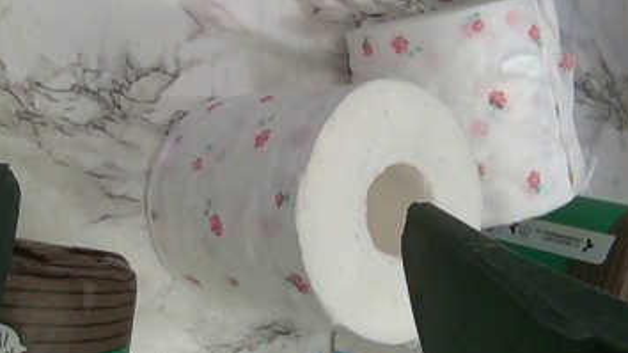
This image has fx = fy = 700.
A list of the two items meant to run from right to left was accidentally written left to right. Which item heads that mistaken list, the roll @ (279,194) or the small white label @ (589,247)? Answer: the roll
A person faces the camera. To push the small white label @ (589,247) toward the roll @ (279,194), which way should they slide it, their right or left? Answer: right
